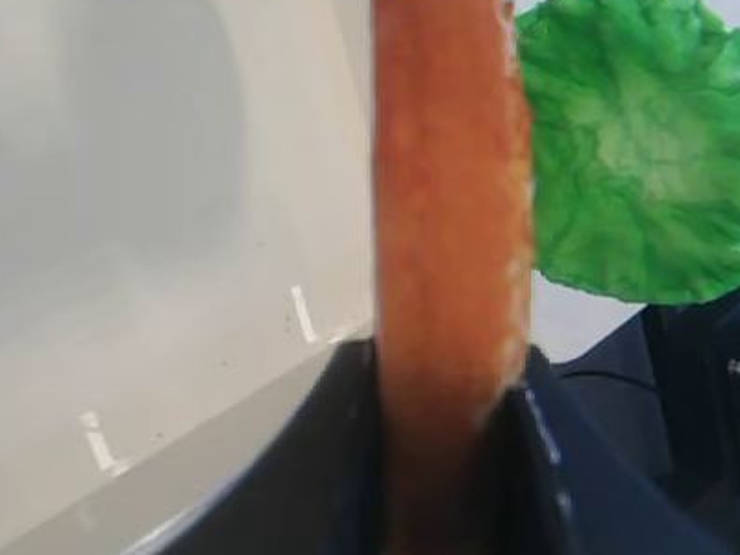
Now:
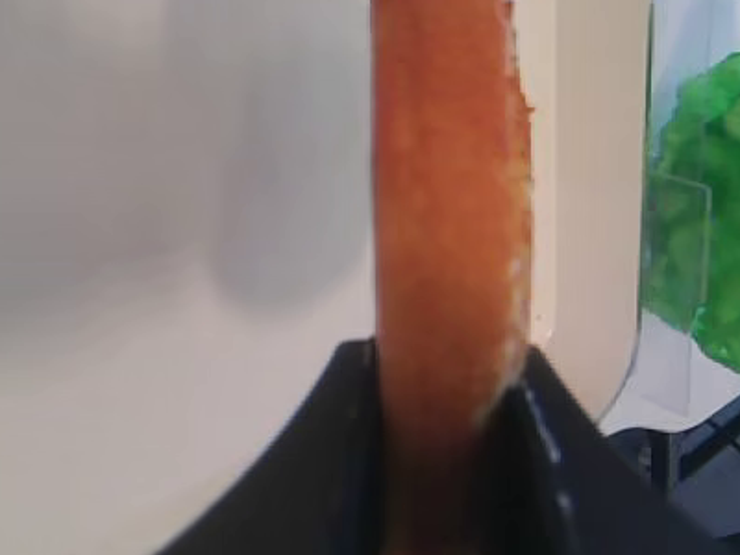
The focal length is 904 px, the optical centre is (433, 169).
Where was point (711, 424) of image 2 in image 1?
[598, 358]
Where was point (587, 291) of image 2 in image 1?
hidden
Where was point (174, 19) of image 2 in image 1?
[2, 48]
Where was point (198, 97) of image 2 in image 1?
[33, 104]
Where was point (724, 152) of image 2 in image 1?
hidden
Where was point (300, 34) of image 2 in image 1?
[109, 49]
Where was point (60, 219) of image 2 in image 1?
out of view
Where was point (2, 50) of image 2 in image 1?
out of view
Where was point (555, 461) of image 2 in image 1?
on the gripper
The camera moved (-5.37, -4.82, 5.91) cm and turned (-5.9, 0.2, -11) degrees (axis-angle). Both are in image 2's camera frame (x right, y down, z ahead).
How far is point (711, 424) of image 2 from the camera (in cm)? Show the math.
Same point in image 1: (598, 358)
Lens distortion: small
With the camera's turn undone = (598, 358) rotated by (5.9, -0.2, 11) degrees = (562, 290)
Disparity in x = 562 − 711 = -149 px
Pixels from centre = 562 − 433 = 129 px
Depth = (focal length × move right − pixels from centre × move ahead) / disparity = (904 × (-5.37) − 129 × 5.91) / (-149) = (-4854.48 − 762.39) / (-149) = -5616.87 / (-149) = 37.7 cm
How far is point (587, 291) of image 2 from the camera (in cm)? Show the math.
Same point in image 1: hidden, so can't triangulate
Estimated depth ≈ 26.9 cm
